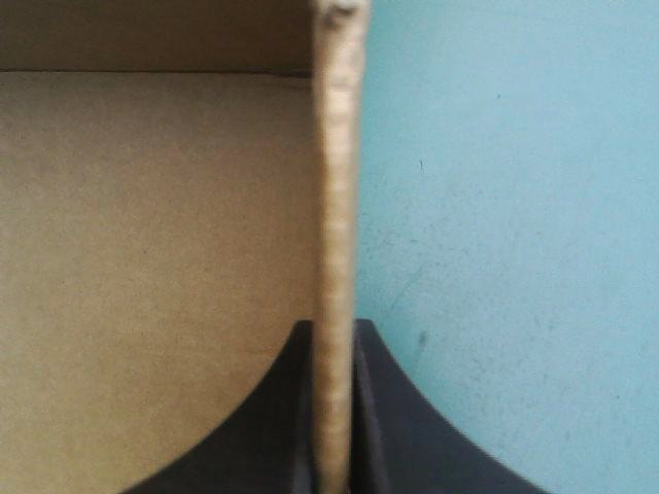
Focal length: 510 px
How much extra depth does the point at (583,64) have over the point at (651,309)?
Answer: ~7.1 cm
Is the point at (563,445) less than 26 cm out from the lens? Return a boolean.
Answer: False
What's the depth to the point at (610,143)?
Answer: ~40.6 cm
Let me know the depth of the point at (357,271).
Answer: ~40.5 cm
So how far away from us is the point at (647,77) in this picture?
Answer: ~42.0 cm
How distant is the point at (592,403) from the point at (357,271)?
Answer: ~18.6 cm
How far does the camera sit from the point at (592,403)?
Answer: ~34.8 cm
